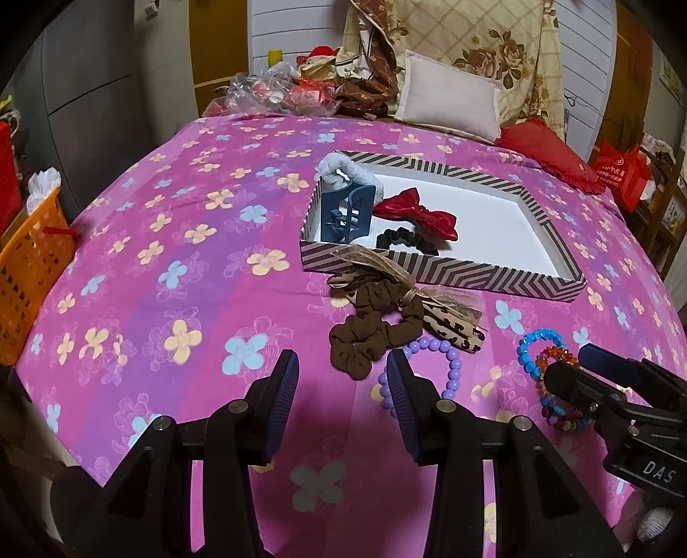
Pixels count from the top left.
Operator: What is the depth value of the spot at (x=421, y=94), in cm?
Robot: The depth is 73.5 centimetres.
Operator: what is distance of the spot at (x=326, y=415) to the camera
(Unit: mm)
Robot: Depth: 167 millimetres.
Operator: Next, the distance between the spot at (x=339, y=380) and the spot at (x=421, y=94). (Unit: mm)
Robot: It's about 988 millimetres.
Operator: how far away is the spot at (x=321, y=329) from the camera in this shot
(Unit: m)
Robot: It's about 0.212 metres away.
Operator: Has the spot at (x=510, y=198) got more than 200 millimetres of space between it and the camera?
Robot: yep
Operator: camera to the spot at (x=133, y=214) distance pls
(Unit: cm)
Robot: The depth is 32.4 centimetres.
